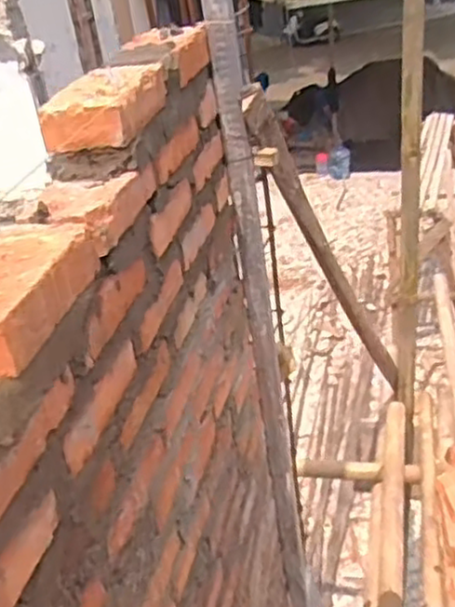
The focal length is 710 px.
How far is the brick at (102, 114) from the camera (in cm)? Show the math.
Opposite edges: (37, 114), (165, 102)
Real size ≈ 13.1 cm
Apparent size = √((165 − 37)² + (114 − 102)²) = 129 px
Distance = focal length × real size / apparent size = 710 × 13.1 / 129 = 72.1 cm
